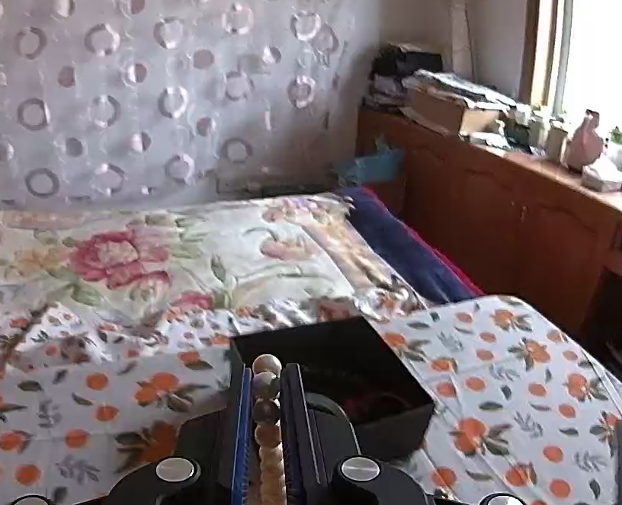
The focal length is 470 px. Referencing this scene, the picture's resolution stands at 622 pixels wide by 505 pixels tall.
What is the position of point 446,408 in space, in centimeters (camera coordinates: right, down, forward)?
(12.6, 14.2, 40.3)

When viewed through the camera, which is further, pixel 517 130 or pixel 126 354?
pixel 517 130

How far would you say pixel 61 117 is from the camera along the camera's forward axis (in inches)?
69.69

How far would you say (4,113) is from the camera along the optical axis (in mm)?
1644

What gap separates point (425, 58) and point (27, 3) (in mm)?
1848

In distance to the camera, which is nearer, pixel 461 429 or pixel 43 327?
pixel 461 429

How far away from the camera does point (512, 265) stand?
161.9cm

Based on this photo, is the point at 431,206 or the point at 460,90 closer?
the point at 460,90

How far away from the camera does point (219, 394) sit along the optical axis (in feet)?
1.30

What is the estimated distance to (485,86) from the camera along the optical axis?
2089mm

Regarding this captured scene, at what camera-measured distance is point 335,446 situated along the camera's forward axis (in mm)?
92

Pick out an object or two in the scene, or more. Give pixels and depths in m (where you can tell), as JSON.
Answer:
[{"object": "bed", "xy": [130, 262], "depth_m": 1.122}, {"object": "pearl necklace", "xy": [270, 474]}, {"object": "wooden counter", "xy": [609, 216], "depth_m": 1.221}]

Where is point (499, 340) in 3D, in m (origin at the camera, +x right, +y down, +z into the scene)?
(0.220, 0.100, 0.506)

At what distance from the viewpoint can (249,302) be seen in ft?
3.33

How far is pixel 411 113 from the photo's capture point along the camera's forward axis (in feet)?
6.81

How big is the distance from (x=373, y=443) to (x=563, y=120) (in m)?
1.86

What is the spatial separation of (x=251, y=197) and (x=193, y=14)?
935 mm

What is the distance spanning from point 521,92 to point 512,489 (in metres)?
2.00
